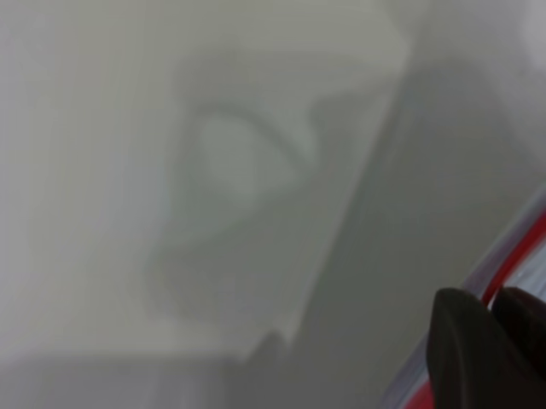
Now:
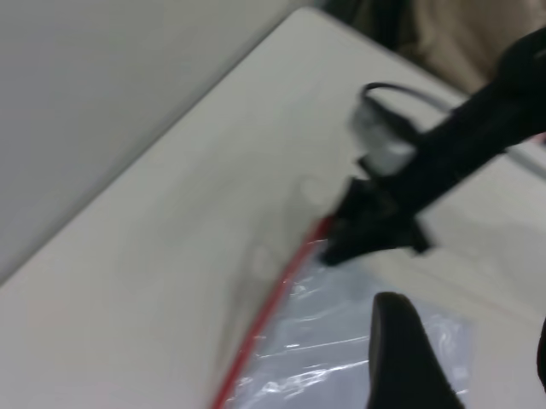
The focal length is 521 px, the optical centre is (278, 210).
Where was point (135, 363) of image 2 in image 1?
[83, 133]
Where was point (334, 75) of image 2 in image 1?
out of view
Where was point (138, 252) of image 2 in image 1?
out of view
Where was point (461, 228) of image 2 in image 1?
out of view
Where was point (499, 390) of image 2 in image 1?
out of view
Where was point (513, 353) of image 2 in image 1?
out of view
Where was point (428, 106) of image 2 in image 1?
out of view
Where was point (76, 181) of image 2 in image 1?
out of view
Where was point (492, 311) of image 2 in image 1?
out of view
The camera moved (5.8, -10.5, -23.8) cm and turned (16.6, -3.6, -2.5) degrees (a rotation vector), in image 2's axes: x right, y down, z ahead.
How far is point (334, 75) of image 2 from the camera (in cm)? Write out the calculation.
In image 1: out of view, so can't triangulate
Depth by eye ~ 75.8 cm
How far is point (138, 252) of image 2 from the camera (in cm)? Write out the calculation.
In image 1: out of view, so can't triangulate
Depth by eye ~ 52.1 cm
